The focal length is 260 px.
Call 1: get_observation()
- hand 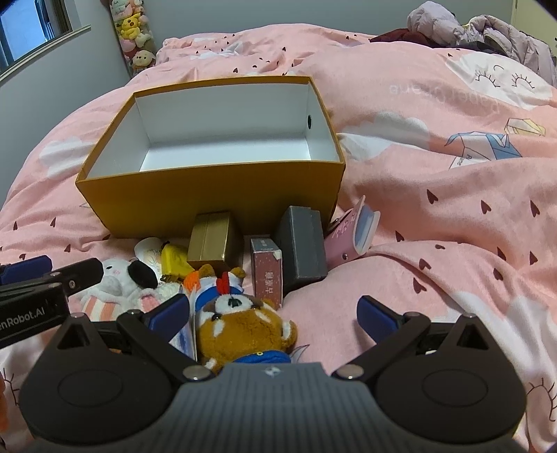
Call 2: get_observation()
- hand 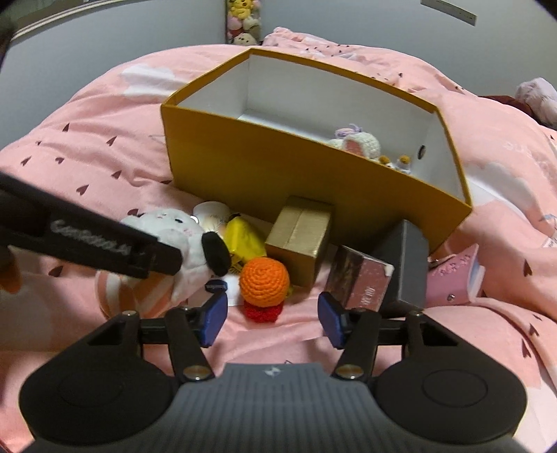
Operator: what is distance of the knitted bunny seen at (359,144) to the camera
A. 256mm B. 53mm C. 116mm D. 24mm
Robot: A.
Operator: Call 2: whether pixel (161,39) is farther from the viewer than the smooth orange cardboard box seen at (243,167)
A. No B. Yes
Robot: B.
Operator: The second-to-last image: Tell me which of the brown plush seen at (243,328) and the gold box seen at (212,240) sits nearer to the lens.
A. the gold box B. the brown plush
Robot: B.
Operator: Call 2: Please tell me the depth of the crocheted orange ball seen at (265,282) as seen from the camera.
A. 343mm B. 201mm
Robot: B.
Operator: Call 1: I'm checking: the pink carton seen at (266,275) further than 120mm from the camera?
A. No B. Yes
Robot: B.
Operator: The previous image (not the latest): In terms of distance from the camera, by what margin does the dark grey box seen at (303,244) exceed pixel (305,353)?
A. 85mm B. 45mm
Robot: A.
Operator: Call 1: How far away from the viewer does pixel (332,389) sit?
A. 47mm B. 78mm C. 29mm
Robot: A.
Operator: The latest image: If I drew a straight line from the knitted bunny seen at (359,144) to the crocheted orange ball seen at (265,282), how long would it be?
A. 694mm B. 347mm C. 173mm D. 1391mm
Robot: C.
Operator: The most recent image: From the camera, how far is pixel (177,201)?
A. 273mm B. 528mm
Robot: A.
